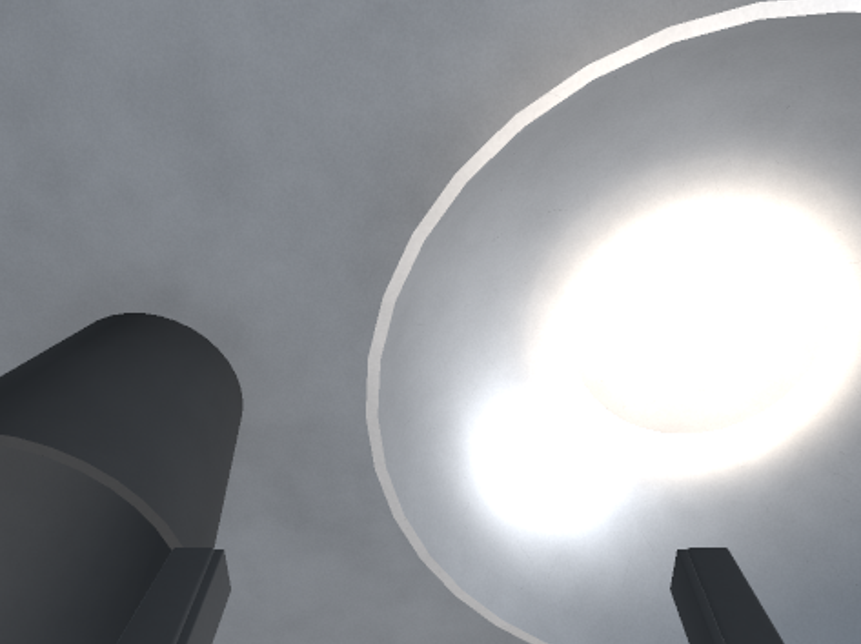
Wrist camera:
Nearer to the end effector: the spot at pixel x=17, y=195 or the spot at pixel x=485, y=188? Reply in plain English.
Of the spot at pixel x=485, y=188 and the spot at pixel x=17, y=195, the one closer to the gripper's fingertips is the spot at pixel x=485, y=188.

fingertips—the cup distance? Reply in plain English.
Straight-line range from the fingertips to the cup: 15.1 cm.

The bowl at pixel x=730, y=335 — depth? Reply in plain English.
The bowl sits 22.5 cm from the camera.

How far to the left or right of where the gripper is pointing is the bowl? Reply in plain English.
The left-right offset of the bowl with respect to the end effector is 8.6 cm to the right.

